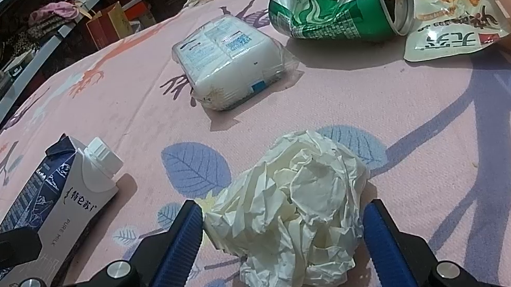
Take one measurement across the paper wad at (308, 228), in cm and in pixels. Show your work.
True span ≈ 5.2 cm
Endpoints: (252, 167), (347, 271)
Span in the image = √((347 - 252)² + (271 - 167)²) = 141 px
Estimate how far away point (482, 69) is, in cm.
16.8
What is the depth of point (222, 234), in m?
0.11
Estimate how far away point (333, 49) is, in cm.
23.7
